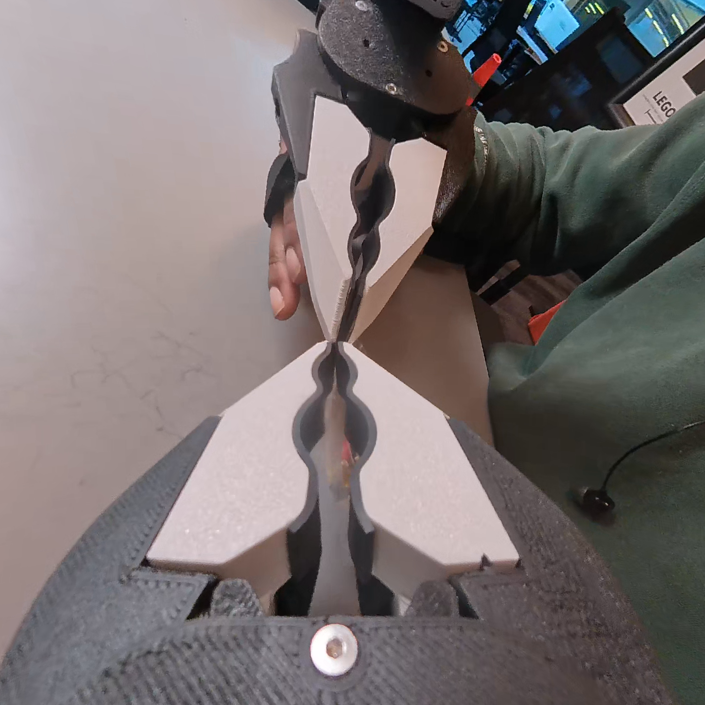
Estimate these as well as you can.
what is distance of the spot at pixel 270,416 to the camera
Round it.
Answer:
4 inches.
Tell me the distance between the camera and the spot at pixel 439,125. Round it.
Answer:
8 inches.
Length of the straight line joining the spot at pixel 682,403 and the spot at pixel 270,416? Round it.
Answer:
10 inches.
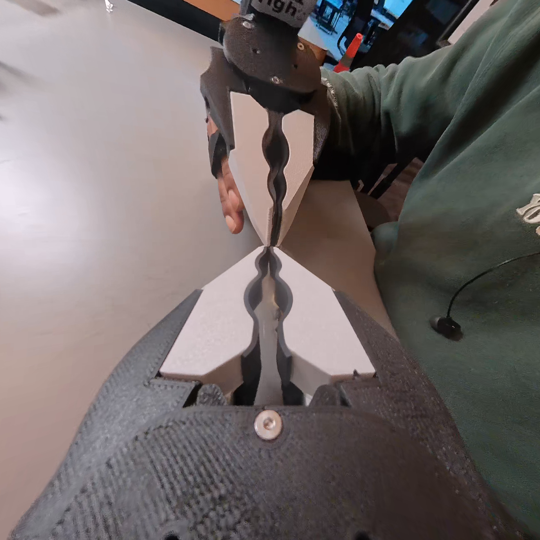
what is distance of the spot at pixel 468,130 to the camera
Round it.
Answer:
9 inches.
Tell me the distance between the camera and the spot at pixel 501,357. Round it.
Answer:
7 inches.
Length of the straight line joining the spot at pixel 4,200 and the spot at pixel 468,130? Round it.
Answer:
16 inches.
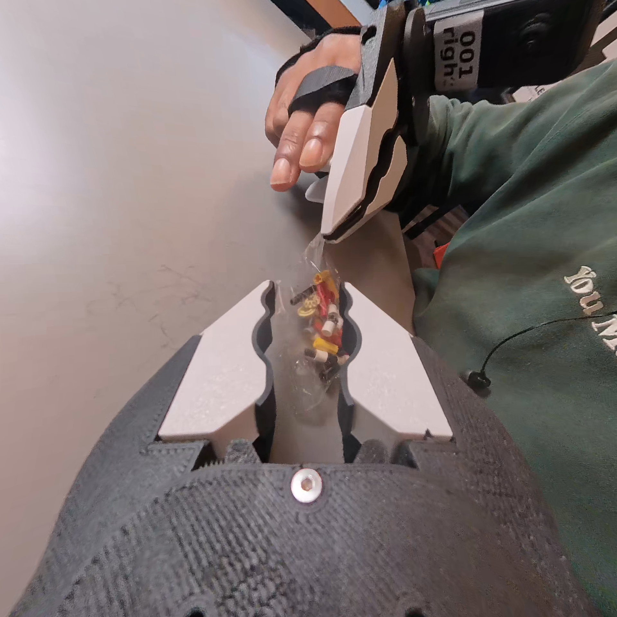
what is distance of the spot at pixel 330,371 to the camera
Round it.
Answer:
7 inches.
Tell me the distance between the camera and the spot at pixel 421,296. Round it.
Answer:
12 inches.
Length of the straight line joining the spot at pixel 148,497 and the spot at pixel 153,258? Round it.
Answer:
5 inches.
